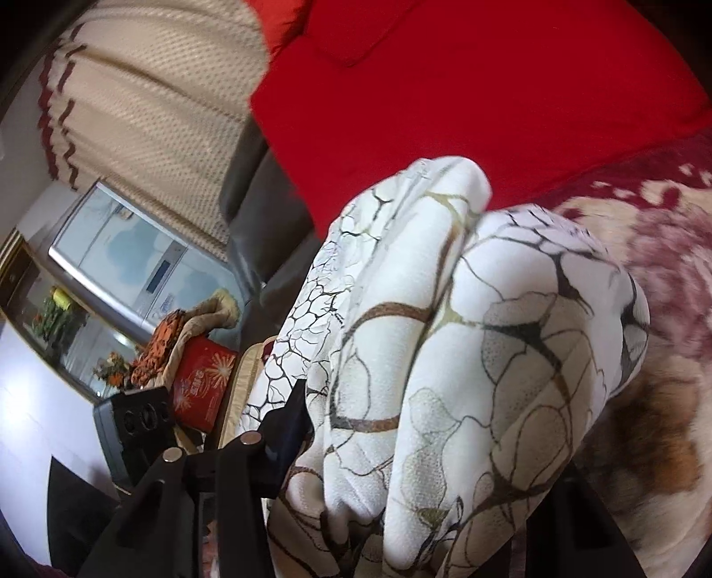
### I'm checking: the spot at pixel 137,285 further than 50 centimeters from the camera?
yes

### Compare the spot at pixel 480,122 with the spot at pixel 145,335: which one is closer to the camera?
the spot at pixel 480,122

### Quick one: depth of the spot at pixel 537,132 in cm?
about 20.2 centimeters

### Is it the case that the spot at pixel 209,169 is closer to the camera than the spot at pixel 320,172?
no

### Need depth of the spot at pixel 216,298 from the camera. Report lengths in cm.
about 94.7 centimeters

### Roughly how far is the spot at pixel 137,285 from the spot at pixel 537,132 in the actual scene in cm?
about 143.0 centimeters

